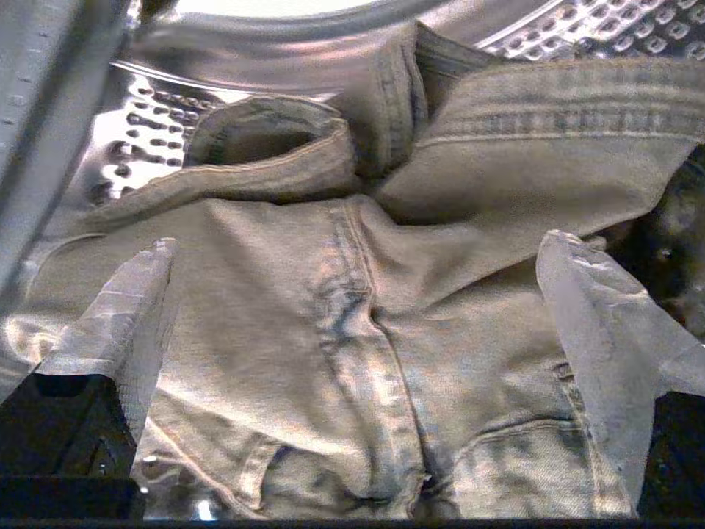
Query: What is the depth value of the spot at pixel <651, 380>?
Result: 7.8 cm.
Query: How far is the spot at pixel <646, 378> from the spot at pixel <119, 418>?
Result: 8.8 cm.
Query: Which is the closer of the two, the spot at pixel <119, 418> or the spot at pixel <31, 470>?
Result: The spot at pixel <31, 470>.
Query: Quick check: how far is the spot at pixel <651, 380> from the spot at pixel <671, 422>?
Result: 0.7 cm.
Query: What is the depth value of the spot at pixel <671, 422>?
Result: 7.3 cm.
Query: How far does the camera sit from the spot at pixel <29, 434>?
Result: 6.4 cm.
